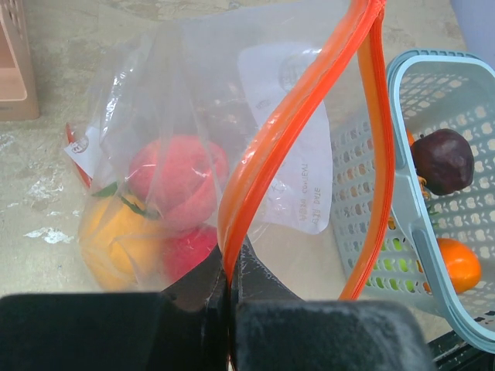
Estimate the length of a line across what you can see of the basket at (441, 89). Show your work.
Physical size ≈ 26.6 cm
Edges: (429, 50), (429, 312)
Size in pixels = 312 - 50 = 262 px
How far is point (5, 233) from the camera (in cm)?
29.1
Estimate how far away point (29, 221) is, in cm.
30.0
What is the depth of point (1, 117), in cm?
30.3
